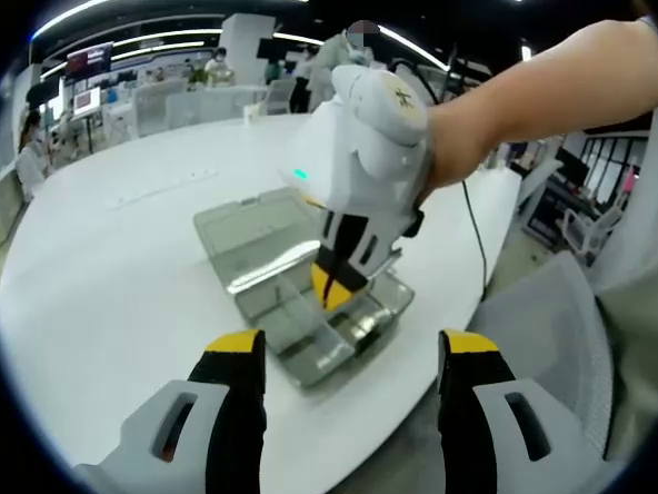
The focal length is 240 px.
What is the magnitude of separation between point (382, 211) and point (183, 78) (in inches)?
73.96

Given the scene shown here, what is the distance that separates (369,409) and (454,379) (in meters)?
0.168

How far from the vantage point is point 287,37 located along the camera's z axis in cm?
297.1

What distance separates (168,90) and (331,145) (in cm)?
179.7

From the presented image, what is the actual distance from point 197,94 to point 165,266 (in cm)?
98.7

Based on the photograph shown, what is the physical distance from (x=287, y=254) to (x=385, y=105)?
0.757 feet

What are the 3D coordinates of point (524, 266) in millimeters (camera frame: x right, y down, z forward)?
(1857, 224, 1693)

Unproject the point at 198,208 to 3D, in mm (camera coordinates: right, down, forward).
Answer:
(-248, -68, 394)

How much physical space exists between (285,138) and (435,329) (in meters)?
0.770

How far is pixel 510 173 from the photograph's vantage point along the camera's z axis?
3.816 ft

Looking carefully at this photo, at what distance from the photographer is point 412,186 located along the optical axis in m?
0.121

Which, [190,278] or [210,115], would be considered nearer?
[190,278]

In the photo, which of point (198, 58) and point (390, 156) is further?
point (198, 58)

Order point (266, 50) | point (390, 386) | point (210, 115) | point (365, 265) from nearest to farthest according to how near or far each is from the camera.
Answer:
1. point (365, 265)
2. point (390, 386)
3. point (210, 115)
4. point (266, 50)

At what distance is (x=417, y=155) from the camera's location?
94 mm

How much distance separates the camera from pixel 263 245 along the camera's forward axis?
0.930 feet

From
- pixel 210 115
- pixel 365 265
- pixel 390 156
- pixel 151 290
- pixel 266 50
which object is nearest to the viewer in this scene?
pixel 390 156

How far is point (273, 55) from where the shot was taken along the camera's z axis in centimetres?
270.5

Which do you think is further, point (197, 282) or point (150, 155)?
point (150, 155)

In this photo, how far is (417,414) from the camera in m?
0.194

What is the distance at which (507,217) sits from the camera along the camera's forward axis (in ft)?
1.917

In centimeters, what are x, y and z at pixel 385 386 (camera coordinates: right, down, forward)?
(5.5, 14.7, 21.1)

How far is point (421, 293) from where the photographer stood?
12.50 inches
